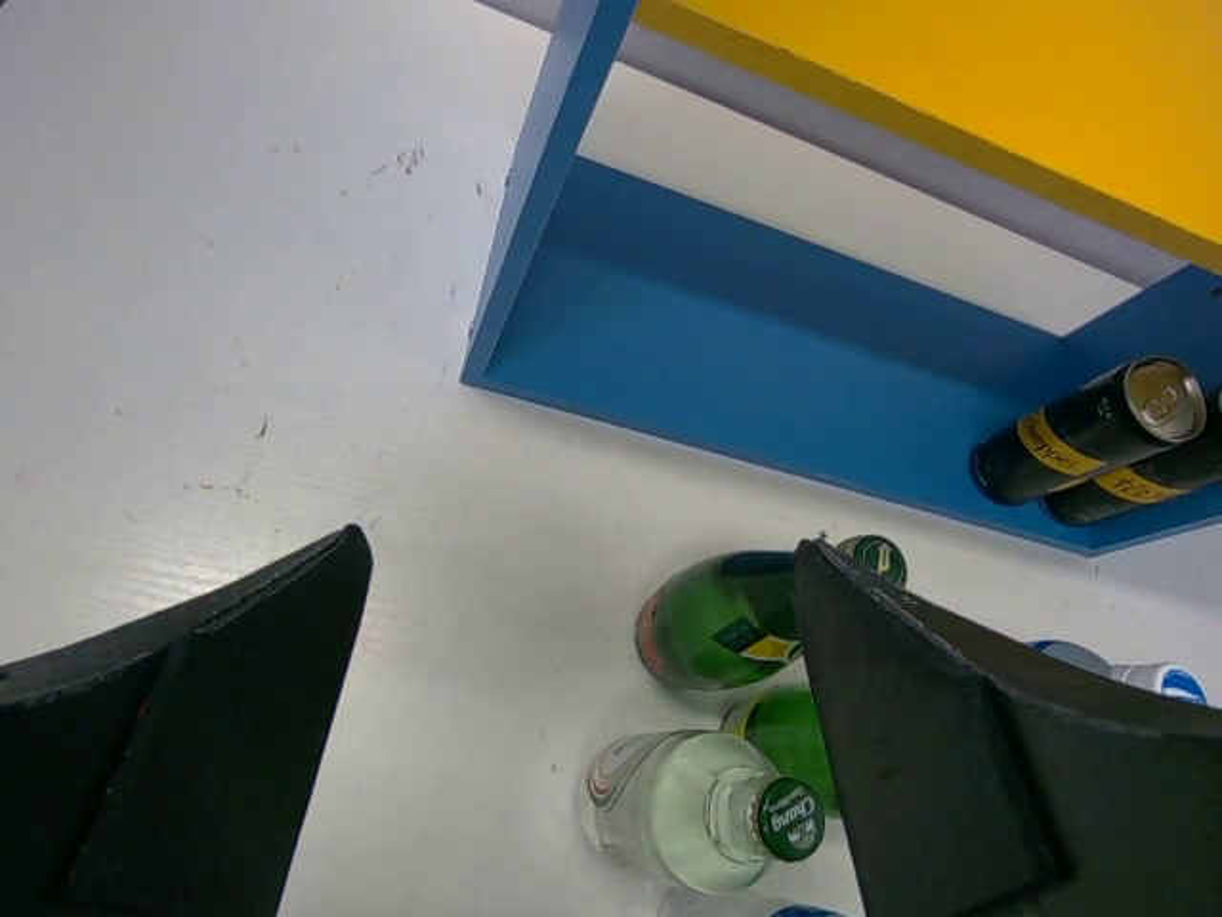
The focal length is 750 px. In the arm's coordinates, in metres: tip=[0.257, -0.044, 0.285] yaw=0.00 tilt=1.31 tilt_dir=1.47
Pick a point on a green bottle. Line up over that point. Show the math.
Green bottle: pixel (718, 629)
Where the gripper would land: (410, 695)
Error right in the image ≈ 0.128 m
Error up in the image ≈ 0.026 m
Image right, in the arm's axes = (cos(yaw), sin(yaw)) = (cos(0.00), sin(0.00)) = (1.000, 0.000)
Image up, in the arm's axes = (-sin(yaw), cos(yaw)) = (0.000, 1.000)
Move = error right × image right + error up × image up = 0.128 × (1.000, 0.000) + 0.026 × (0.000, 1.000) = (0.128, 0.026) m
New position = tip + move = (0.257, -0.044) + (0.128, 0.026) = (0.385, -0.018) m
Distance to move = √(0.128² + 0.026²) = 0.131 m
Lined up before the move (within 0.02 m)? 0.131 ≥ 0.02, so no
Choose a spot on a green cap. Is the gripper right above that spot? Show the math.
Green cap: pixel (787, 812)
Where the gripper would land: (410, 695)
Error right in the image ≈ 0.114 m
Error up in the image ≈ -0.051 m
Image right, in the arm's axes = (cos(yaw), sin(yaw)) = (cos(0.00), sin(0.00)) = (1.000, 0.000)
Image up, in the arm's axes = (-sin(yaw), cos(yaw)) = (0.000, 1.000)
Move = error right × image right + error up × image up = 0.114 × (1.000, 0.000) + (-0.051) × (0.000, 1.000) = (0.114, -0.051) m
New position = tip + move = (0.257, -0.044) + (0.114, -0.051) = (0.371, -0.095) m
Distance to move = √(0.114² + (-0.051)²) = 0.125 m
Lined up (within 0.02 m)? 0.125 ≥ 0.02, so no
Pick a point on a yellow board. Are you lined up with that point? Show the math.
Yellow board: pixel (1083, 104)
Where the gripper would land: (410, 695)
Error right in the image ≈ 0.195 m
Error up in the image ≈ 0.197 m
Image right, in the arm's axes = (cos(yaw), sin(yaw)) = (cos(0.00), sin(0.00)) = (1.000, 0.000)
Image up, in the arm's axes = (-sin(yaw), cos(yaw)) = (0.000, 1.000)
Move = error right × image right + error up × image up = 0.195 × (1.000, 0.000) + 0.197 × (0.000, 1.000) = (0.195, 0.197) m
New position = tip + move = (0.257, -0.044) + (0.195, 0.197) = (0.452, 0.153) m
Distance to move = √(0.195² + 0.197²) = 0.277 m
Lined up (within 0.02 m)? 0.277 ≥ 0.02, so no
